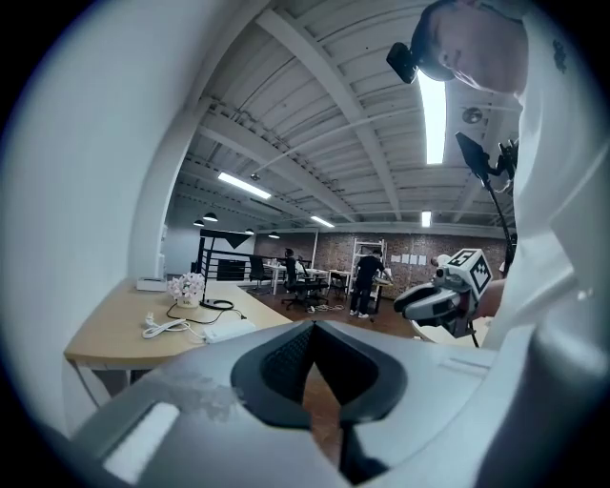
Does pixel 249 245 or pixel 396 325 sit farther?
pixel 249 245

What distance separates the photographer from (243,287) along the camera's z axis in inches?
144.48

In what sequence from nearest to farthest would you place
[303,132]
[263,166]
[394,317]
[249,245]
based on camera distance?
[303,132], [263,166], [394,317], [249,245]

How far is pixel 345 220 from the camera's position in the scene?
16.656 ft

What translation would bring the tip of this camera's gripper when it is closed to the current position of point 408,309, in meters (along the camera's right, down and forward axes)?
(0.157, 0.046, 0.083)

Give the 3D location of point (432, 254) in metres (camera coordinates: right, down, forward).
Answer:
(3.813, 0.225, 3.538)

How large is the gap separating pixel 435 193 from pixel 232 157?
14.992ft

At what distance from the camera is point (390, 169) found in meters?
2.290

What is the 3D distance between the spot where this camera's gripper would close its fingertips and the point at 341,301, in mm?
3903

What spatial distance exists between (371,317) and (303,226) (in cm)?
380.5

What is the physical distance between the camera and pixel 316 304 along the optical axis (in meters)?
3.168

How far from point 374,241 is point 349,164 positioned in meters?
2.983

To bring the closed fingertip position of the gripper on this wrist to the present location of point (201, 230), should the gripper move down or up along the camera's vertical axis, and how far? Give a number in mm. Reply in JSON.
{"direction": "up", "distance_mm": 154}

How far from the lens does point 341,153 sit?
2.262 meters

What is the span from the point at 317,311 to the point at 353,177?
2957mm

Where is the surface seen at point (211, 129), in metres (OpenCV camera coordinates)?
(-1.293, -1.616, 1.416)

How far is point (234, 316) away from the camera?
68.9cm

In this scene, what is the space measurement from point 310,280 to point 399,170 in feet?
9.780

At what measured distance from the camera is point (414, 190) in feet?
8.818

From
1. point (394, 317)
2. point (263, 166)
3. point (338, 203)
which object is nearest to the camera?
point (263, 166)

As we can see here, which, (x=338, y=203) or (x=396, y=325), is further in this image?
(x=338, y=203)

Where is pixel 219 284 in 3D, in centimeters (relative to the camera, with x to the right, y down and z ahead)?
(-81.4, 34.9, 121.8)

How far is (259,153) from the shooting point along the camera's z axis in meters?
2.017

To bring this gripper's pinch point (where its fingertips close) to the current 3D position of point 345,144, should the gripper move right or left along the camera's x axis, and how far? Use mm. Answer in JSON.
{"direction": "right", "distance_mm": 639}

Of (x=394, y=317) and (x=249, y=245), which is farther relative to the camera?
(x=249, y=245)

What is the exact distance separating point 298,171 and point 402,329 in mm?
3646

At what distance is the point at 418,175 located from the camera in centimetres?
220.2
